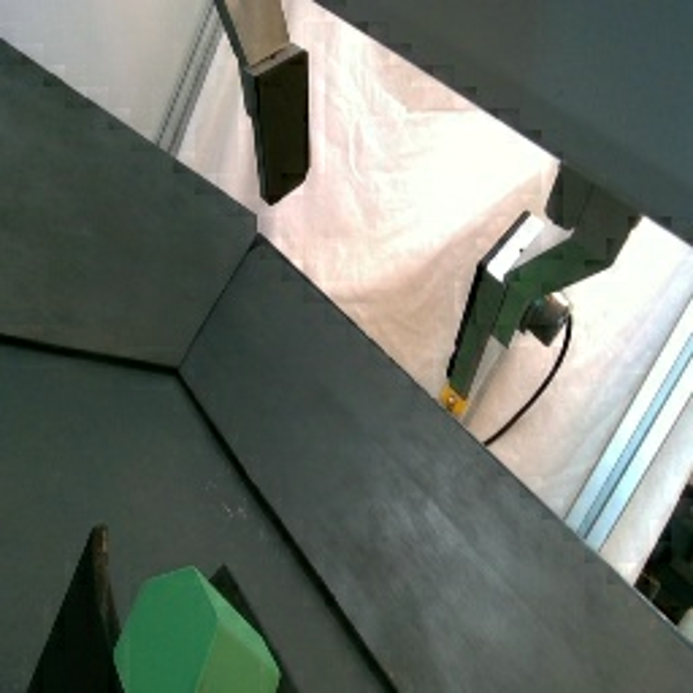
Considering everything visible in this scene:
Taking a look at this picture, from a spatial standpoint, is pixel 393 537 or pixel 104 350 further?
pixel 104 350

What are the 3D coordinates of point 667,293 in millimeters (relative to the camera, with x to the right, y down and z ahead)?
(365, -47, 466)

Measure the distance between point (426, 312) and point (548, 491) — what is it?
225mm

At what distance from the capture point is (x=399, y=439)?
45.2 centimetres

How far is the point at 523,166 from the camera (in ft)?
1.833

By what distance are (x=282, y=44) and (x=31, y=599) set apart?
0.245m

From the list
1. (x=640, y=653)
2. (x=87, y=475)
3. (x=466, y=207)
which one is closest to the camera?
(x=87, y=475)

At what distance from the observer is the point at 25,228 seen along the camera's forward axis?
0.381 m

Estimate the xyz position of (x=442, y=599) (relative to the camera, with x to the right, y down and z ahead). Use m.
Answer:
(0.090, 0.162, 0.365)

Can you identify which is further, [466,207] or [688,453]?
[466,207]

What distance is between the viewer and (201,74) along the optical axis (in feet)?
3.022

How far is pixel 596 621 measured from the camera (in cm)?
35.7

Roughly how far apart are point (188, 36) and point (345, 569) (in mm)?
909

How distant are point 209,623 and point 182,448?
27.4cm

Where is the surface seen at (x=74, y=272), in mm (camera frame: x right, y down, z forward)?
(-259, -57, 413)

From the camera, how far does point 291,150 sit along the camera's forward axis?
15.0cm

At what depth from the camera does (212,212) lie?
58.1 cm

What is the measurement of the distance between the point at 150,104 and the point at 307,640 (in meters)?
0.891

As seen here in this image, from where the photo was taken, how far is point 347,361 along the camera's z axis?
513mm

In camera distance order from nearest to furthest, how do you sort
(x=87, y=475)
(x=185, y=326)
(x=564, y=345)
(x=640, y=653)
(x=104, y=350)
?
(x=87, y=475)
(x=640, y=653)
(x=104, y=350)
(x=564, y=345)
(x=185, y=326)

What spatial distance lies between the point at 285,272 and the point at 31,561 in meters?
0.414

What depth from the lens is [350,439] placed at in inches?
17.78

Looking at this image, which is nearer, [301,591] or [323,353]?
[301,591]
